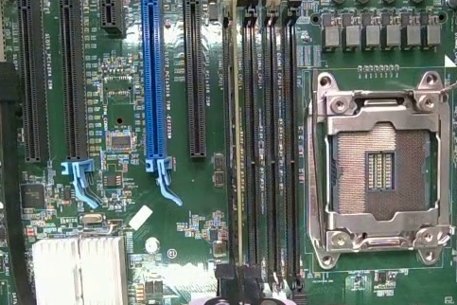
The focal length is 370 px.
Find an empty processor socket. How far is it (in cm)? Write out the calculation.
Location: (378, 171)
Opposite edges: (377, 92), (380, 250)
Apparent span = √((380 − 377)² + (250 − 92)²) = 158 px
Actual span ≈ 8.3 cm
Depth = focal length × actual span ÷ apparent span = 370 × 8.3 ÷ 158 = 19.4 cm
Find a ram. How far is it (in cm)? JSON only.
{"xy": [237, 146], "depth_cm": 19.1}
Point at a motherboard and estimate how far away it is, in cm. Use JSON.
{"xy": [178, 245], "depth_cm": 19.7}
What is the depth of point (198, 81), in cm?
19.0
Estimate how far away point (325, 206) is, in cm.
19.6
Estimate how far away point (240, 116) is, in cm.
19.3
